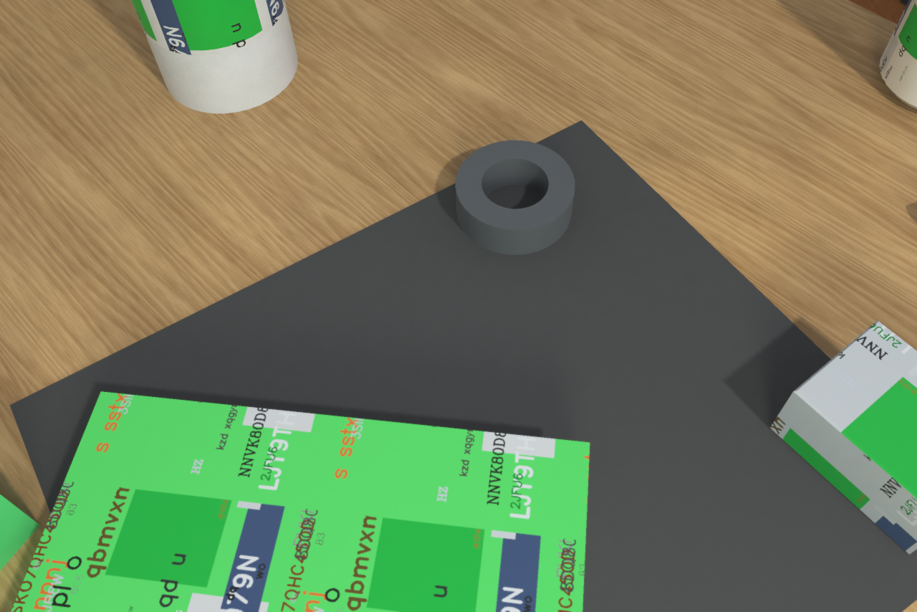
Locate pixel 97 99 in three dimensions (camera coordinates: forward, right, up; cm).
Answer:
(47.0, -20.3, 11.6)

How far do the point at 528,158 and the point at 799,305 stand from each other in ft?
0.470

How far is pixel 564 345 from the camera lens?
0.372m

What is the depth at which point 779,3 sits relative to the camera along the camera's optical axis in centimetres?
50.1

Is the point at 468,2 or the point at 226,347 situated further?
the point at 468,2

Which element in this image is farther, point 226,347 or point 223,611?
point 226,347

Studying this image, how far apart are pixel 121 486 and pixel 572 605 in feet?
0.549

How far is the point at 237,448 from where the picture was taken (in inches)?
12.41

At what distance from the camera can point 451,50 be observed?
1.592 feet

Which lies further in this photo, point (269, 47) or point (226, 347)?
point (269, 47)

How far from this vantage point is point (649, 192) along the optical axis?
0.420m

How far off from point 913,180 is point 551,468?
256 mm

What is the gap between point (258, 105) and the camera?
46.4 centimetres

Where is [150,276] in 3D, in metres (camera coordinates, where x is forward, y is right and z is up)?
(0.400, -0.147, 0.014)

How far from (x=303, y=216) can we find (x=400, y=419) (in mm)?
125

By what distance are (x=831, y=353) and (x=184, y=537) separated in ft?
0.906

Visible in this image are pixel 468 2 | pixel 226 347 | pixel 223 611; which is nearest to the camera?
pixel 223 611

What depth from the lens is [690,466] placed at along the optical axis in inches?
13.32

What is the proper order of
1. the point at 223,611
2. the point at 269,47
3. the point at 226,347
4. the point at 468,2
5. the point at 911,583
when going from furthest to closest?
the point at 468,2 → the point at 269,47 → the point at 226,347 → the point at 911,583 → the point at 223,611

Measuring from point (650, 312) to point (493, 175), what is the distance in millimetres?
103

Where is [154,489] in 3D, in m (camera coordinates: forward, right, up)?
(0.307, -0.111, -0.067)

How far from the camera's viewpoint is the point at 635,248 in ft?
1.314

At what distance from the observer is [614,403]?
35.5 centimetres
